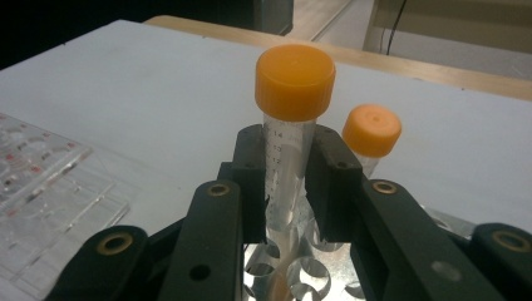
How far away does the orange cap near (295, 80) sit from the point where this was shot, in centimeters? roughly 5.7 centimeters
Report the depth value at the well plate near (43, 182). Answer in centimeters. roughly 15.6 centimeters
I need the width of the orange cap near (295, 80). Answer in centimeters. roughly 1.7 centimeters
